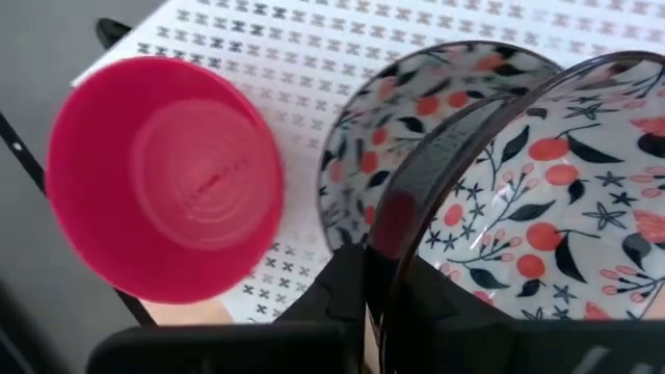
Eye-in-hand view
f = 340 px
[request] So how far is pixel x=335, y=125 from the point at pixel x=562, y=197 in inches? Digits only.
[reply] 4.5
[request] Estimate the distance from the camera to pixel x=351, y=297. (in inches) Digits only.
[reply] 2.6
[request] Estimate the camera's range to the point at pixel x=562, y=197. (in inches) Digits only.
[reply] 5.9
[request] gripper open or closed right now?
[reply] Closed on a bowl's rim
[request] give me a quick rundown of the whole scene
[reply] A plain hot pink bowl is on the left, over a white surface printed with rows of small dark marks. To its right are two dark-rimmed bowls with a red and black plant pattern, one lying behind the other. The nearer patterned bowl is held at its rim by the black gripper at the bottom of the view.
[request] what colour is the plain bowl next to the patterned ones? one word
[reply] Pink
